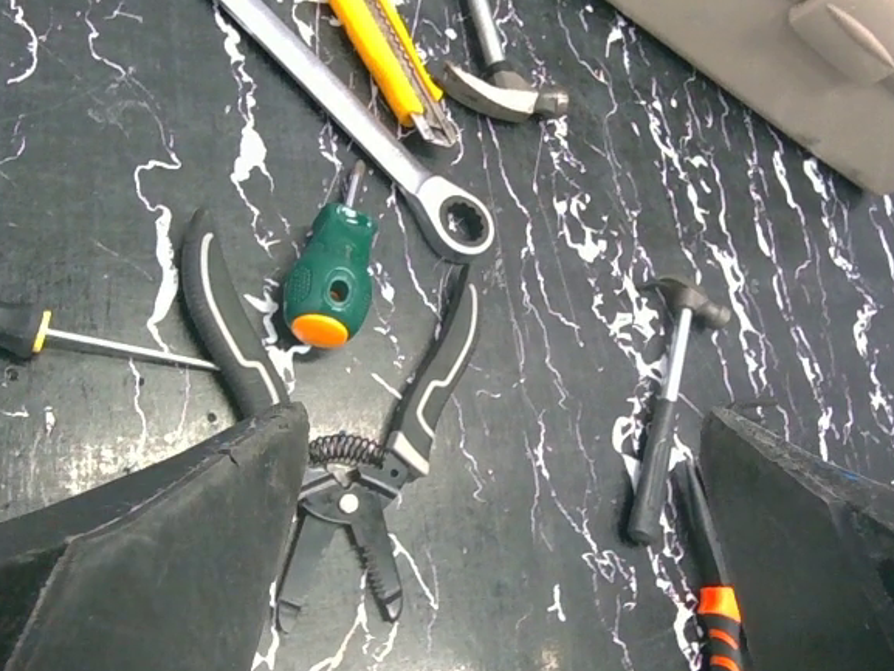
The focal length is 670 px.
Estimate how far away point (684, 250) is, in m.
0.45
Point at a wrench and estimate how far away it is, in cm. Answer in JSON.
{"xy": [453, 217], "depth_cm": 34.2}
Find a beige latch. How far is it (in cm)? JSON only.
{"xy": [863, 25], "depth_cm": 43.5}
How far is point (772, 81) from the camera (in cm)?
50.7
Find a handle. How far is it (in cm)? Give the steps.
Location: (225, 327)
Endpoints: (194, 327), (240, 306)
Size in the image = sqrt((240 - 194)^2 + (327 - 306)^2) = 51 px
Real size: about 1.8 cm
Distance from the camera = focal length * real size / size in the image = 670 * 1.8 / 51 = 23.6 cm
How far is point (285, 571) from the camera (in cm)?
24.4
